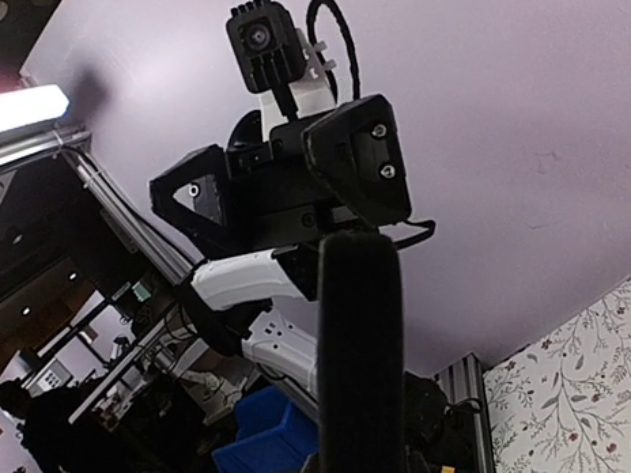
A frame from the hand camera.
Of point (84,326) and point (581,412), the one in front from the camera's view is point (581,412).
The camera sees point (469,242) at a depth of 0.67 meters.
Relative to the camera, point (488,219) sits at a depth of 0.65 meters.
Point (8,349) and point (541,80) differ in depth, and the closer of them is point (541,80).
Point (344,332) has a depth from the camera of 0.07 meters.
